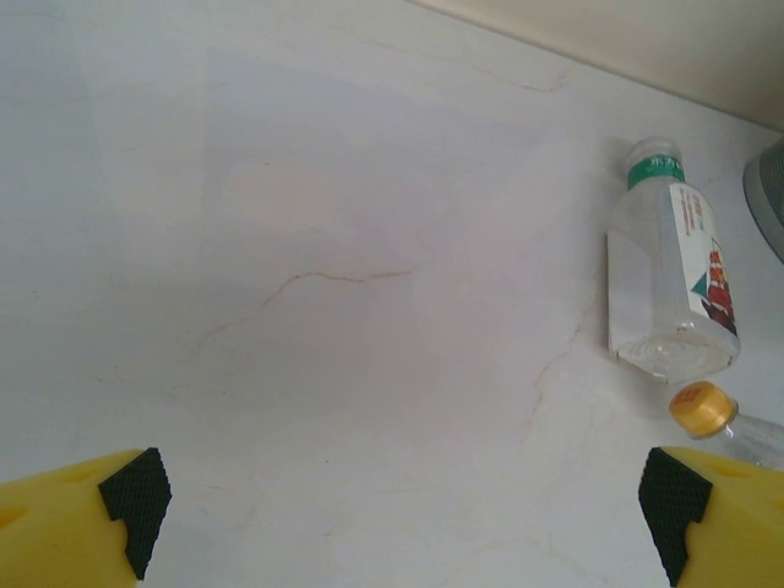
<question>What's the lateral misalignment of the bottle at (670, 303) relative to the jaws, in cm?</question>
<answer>Should be 15.7 centimetres right.</answer>
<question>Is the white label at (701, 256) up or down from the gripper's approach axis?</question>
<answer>Move down.</answer>
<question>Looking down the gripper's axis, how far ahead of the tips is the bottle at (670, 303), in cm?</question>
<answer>Roughly 17.7 centimetres ahead of the tips.</answer>
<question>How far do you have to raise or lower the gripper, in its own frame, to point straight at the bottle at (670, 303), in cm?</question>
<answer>The gripper should go 5.2 centimetres down.</answer>
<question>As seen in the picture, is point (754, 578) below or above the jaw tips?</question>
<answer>Point (754, 578) appears below the jaw tips in the picture.</answer>
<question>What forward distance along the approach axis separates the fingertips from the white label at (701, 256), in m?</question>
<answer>0.205 metres from the fingertips.</answer>
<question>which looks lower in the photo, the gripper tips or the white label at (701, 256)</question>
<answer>The gripper tips are lower in the photo.</answer>
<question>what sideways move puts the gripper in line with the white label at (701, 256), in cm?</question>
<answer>That's 18.6 centimetres right.</answer>
